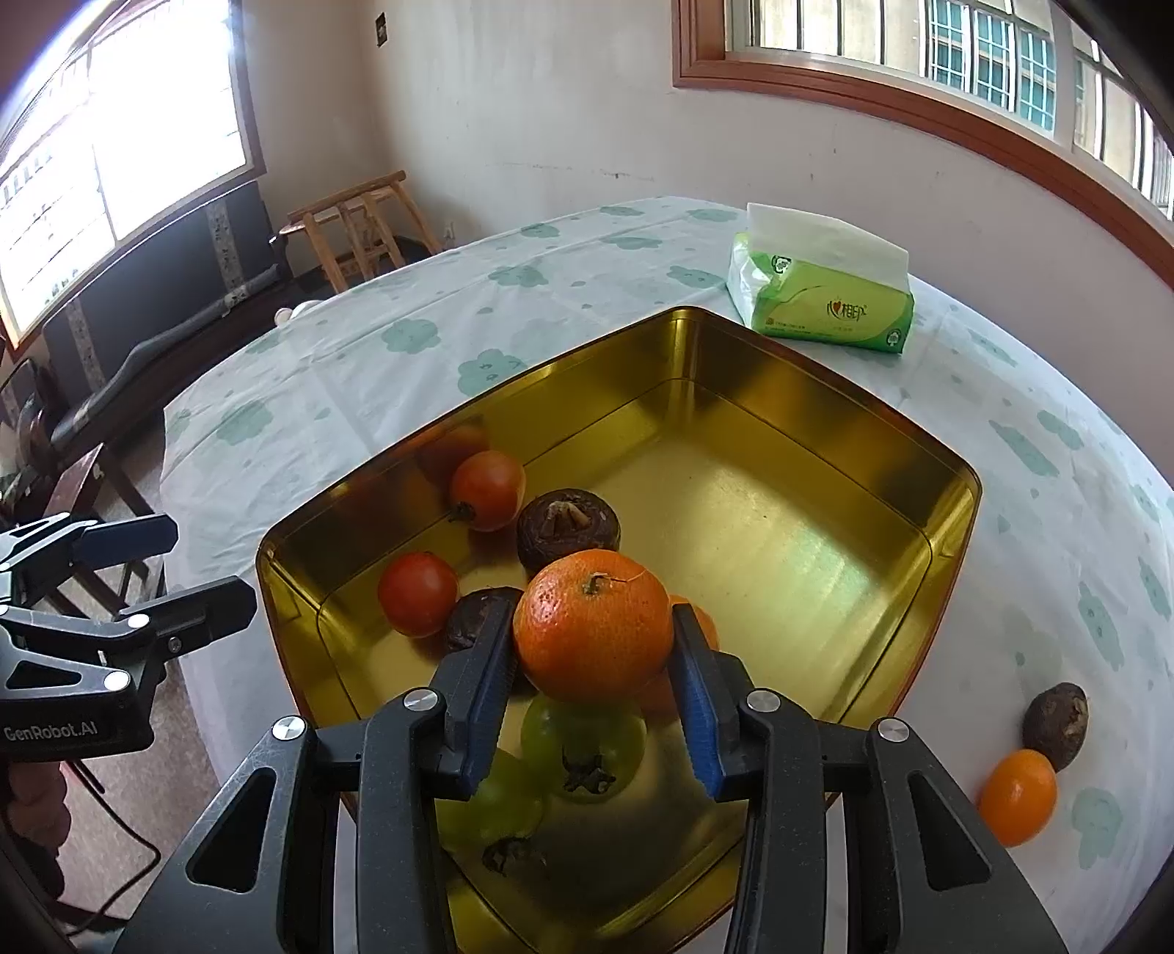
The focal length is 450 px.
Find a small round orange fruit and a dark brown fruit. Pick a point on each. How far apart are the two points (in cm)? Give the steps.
Small round orange fruit: at (593, 621), depth ≈ 9.7 cm
Dark brown fruit: at (569, 521), depth ≈ 16.4 cm
Gap in the image plane ≈ 2.0 cm
Depth gap = 16.4 - 9.7 = 6.7 cm
Distance = √(gap in the image plane² + depth gap²) = √(2.0² + 6.7²) = 7.0 cm
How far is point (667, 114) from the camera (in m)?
0.715
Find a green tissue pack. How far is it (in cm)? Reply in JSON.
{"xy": [808, 276], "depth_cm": 25.6}
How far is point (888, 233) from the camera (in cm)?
54.2
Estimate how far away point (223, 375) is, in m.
0.328
